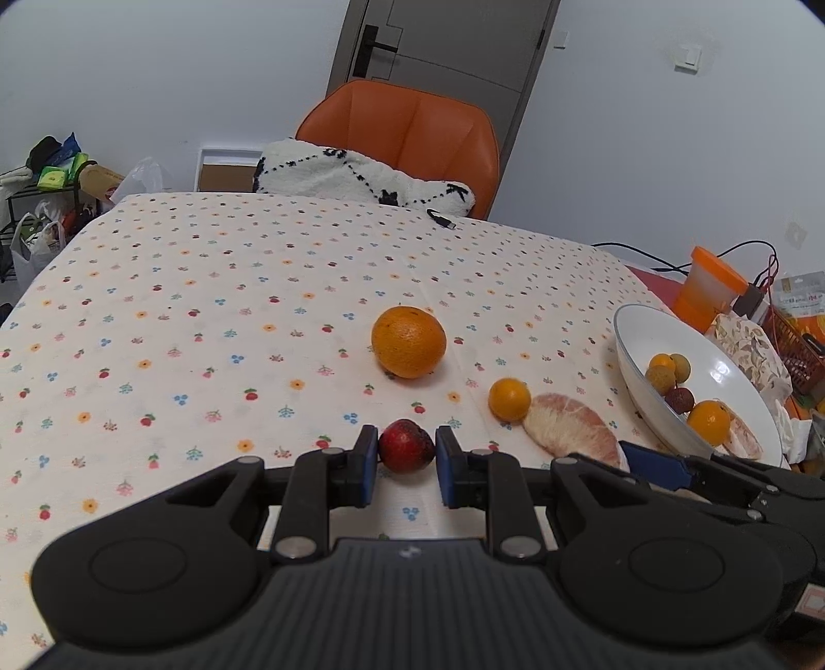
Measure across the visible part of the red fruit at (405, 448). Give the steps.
Real size: about 2.2 cm
Endpoints: (389, 424), (419, 470)
Apparent size = sqrt((419 - 389)^2 + (470 - 424)^2) = 55 px
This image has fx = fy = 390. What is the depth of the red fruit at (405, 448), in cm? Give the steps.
Depth = focal length * real size / apparent size = 390 * 2.2 / 55 = 15.6 cm
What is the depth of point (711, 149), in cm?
69.9
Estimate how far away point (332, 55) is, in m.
1.178
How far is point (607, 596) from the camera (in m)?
0.043
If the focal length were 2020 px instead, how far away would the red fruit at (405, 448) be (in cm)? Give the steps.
Depth = focal length * real size / apparent size = 2020 * 2.2 / 55 = 80.8 cm
